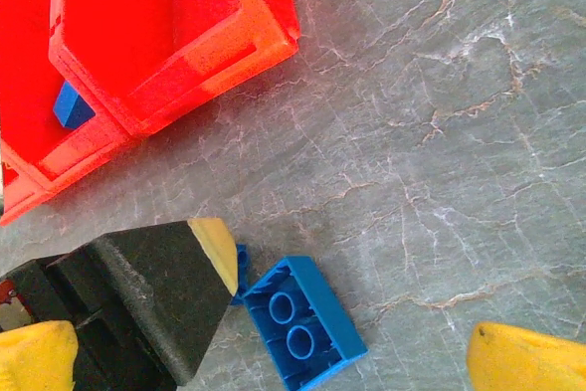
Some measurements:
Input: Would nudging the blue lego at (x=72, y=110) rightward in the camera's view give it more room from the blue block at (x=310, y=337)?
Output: No
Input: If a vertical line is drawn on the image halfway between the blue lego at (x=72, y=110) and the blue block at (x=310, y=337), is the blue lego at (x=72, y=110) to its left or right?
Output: Left
